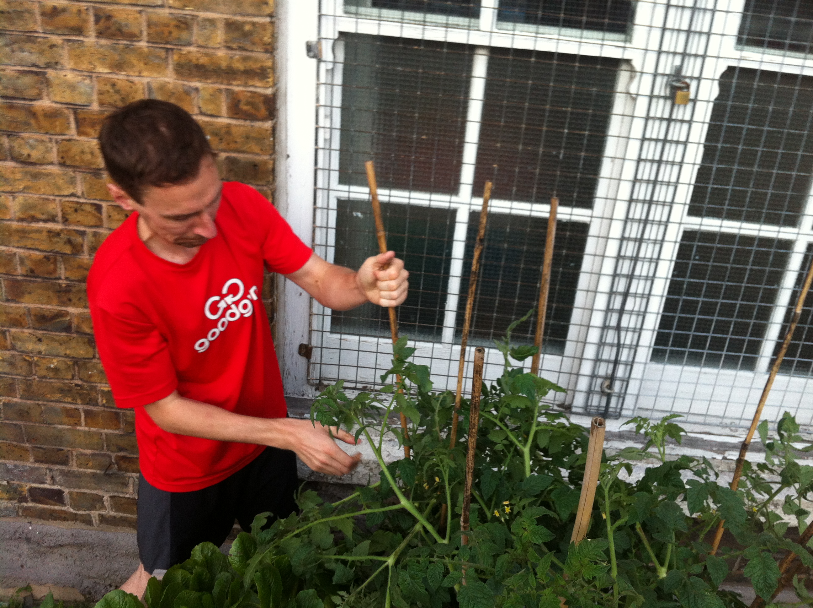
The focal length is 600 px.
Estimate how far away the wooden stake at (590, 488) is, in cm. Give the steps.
Edges: (600, 417), (578, 541)
Physical span: about 23.0 cm
Span in the image = sqrt((600 - 578)^2 + (541 - 417)^2) = 126 px
Depth = focal length * physical span / span in the image = 600 * 23.0 / 126 = 109.5 cm
